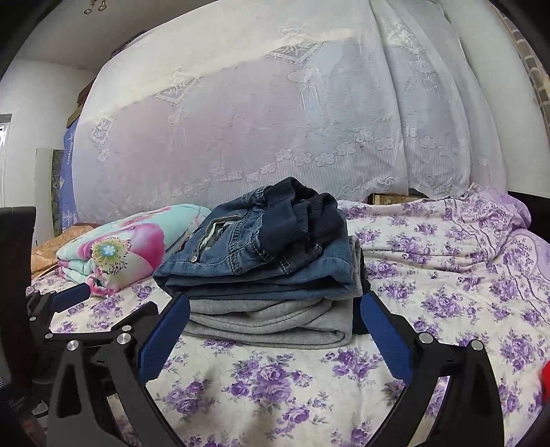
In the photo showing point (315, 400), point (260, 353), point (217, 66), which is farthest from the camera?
point (217, 66)

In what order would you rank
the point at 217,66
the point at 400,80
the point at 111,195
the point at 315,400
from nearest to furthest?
the point at 315,400 < the point at 400,80 < the point at 217,66 < the point at 111,195

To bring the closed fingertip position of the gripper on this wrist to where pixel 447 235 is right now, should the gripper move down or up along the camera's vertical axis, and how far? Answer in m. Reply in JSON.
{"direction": "up", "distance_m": 0.037}

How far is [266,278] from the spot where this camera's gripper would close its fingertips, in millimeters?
104

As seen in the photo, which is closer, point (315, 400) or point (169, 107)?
point (315, 400)

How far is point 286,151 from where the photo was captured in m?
0.57

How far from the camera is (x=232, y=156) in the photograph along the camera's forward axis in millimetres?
629

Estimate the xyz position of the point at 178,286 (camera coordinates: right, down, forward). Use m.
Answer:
(-0.131, 0.069, 0.258)

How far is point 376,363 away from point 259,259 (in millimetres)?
168

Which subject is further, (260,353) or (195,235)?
(195,235)

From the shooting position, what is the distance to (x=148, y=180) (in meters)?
0.71

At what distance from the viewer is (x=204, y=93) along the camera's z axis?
597 millimetres

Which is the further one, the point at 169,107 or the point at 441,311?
the point at 169,107

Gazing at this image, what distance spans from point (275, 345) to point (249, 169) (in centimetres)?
52.2

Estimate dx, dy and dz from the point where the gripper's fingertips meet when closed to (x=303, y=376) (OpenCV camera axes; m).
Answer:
(0.025, 0.100, 0.044)

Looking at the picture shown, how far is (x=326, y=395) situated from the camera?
14.7 centimetres

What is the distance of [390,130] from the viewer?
1.494 feet

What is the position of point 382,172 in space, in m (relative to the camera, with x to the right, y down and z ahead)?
(0.279, -0.165, 0.494)

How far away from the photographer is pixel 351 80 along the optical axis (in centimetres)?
46.4

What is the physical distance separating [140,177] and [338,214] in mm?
803

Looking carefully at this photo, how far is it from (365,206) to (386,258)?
152 mm

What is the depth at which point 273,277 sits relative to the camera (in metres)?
0.23

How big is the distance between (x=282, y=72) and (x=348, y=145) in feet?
1.06

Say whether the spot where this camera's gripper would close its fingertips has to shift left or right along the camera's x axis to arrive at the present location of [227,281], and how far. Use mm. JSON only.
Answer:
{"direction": "left", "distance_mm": 56}

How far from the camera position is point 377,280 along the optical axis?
33.3 cm

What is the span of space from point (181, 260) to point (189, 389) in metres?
0.16

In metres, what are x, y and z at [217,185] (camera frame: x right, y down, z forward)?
(-0.191, -0.162, 0.668)
